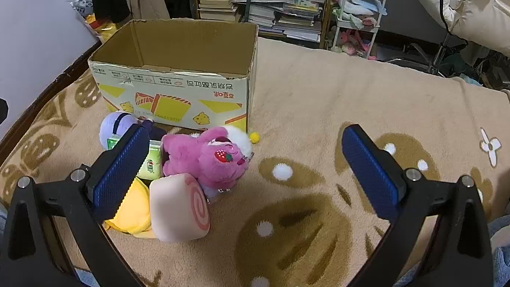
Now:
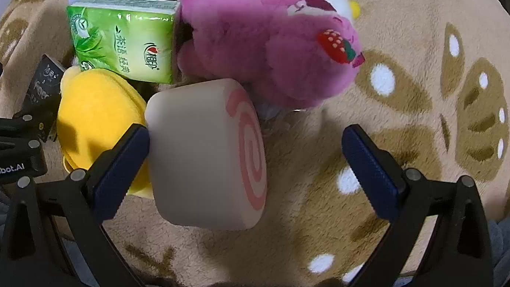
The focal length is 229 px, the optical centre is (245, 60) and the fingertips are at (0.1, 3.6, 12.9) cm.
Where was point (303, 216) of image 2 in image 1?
[238, 250]
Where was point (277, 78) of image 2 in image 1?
[205, 172]
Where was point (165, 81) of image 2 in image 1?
[157, 178]
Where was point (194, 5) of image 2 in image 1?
[169, 144]
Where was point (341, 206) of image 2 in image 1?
[263, 244]
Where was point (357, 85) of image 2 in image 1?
[263, 177]
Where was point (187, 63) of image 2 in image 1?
[167, 170]
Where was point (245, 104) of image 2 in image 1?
[193, 183]
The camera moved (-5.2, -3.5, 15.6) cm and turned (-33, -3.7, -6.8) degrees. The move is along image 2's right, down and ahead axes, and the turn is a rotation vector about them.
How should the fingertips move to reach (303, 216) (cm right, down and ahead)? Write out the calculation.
Same point in image 1: (238, 250)
Lens distortion: too large to triangulate
Estimated depth ≈ 13.0 cm
Right of the camera ≈ 4.1 cm
Down from the camera ≈ 11.0 cm
Offset = (right, down, depth) − fingertips = (4.1, 11.0, 13.0) − (0.1, 3.6, 12.9) = (4.0, 7.4, 0.1) cm
Would closing now pinch that exact spot? no
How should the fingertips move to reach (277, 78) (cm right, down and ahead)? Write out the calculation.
Same point in image 1: (205, 172)
Lens distortion: too large to triangulate
Estimated depth ≈ 11.3 cm
Right of the camera = (x − centre x) × depth ÷ focal length = (277 − 245) × 11.3 ÷ 229 = 1.6 cm
Down from the camera = (y − centre y) × depth ÷ focal length = (78 − 60) × 11.3 ÷ 229 = 0.9 cm
Offset = (right, down, depth) − fingertips = (1.6, 0.9, 11.3) − (0.1, 3.6, 12.9) = (1.5, -2.7, -1.6) cm
Would closing now pinch that exact spot? no
